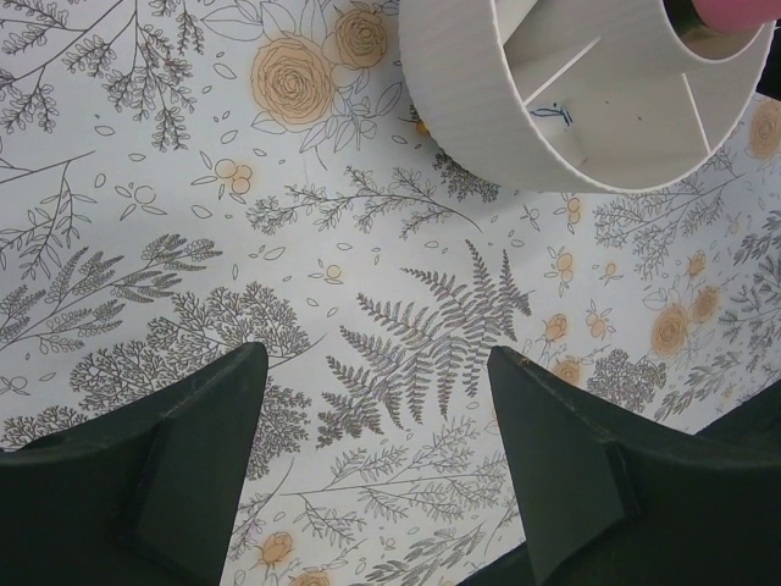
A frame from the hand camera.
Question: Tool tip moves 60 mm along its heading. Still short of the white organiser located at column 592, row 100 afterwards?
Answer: Yep.

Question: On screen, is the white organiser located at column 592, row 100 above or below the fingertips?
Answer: Above.

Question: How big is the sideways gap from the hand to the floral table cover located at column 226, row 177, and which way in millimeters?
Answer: 70 mm to the left.

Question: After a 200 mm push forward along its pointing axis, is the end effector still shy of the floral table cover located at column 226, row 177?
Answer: Nope.

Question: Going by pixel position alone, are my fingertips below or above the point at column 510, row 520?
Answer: Above.

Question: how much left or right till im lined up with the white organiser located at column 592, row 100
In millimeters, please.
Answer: 100 mm to the right.

